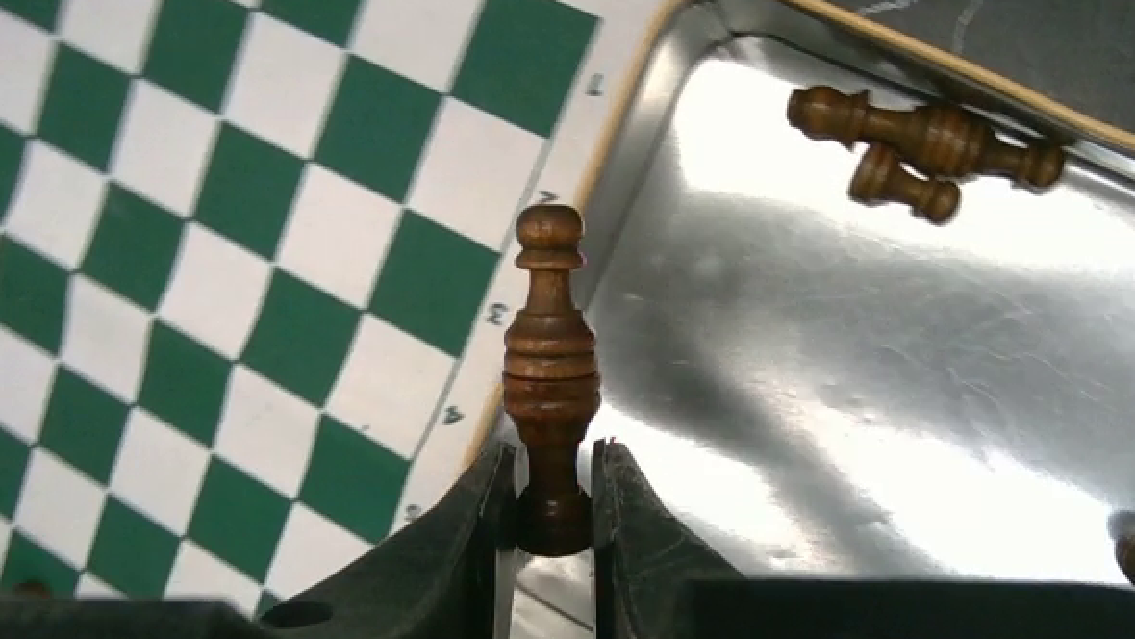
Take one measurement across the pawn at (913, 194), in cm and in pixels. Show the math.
True size: about 2.6 cm
Edges: (857, 166), (952, 213)
Apparent size = sqrt((952 - 857)^2 + (213 - 166)^2) = 106 px
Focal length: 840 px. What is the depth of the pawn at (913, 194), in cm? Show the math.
Depth = focal length * true size / apparent size = 840 * 2.6 / 106 = 20.6 cm
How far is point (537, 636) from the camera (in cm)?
26.8
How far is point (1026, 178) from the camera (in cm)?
20.0
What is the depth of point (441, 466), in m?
0.27
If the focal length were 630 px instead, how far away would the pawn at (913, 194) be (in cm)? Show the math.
Depth = focal length * true size / apparent size = 630 * 2.6 / 106 = 15.5 cm
